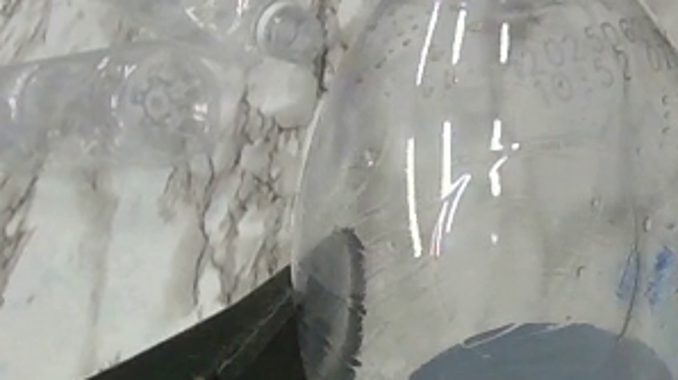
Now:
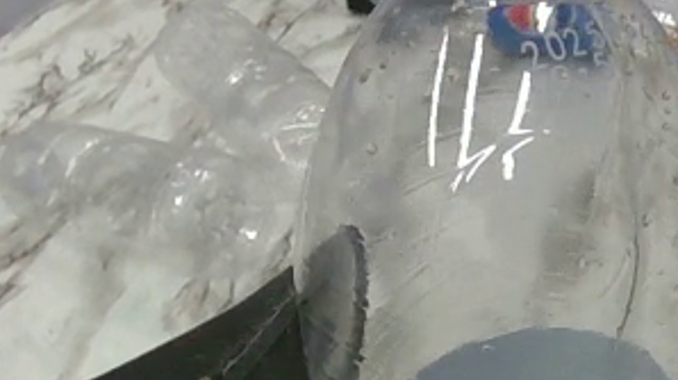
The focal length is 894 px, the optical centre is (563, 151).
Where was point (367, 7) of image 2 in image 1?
out of view
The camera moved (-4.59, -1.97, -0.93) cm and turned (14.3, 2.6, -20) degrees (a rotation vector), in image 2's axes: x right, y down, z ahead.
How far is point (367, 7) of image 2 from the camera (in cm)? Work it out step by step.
Match in image 1: out of view, so can't triangulate
Estimated depth ≈ 64.9 cm
